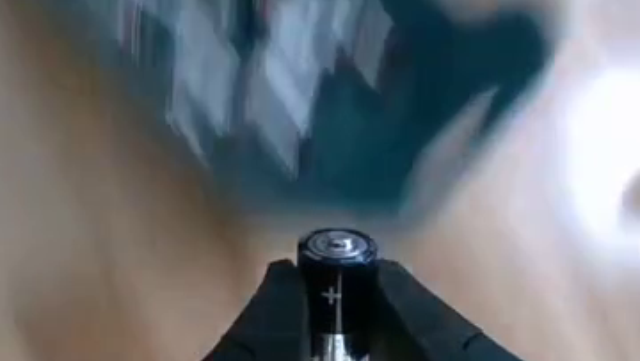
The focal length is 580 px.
Measured from the camera, point (536, 107) sits behind point (0, 27) by 0.104 m.
Judging by eye, point (528, 280) is 0.286 m from the camera.
The segment joining point (114, 228) and point (528, 280) has a length of 0.195 m.
The range from the camera to point (114, 228) is 0.212 m.
In terms of distance to the camera, between point (450, 283) and point (223, 200) the larger belongs to point (450, 283).
The distance from the camera to point (425, 255) comes out to 0.265 m.
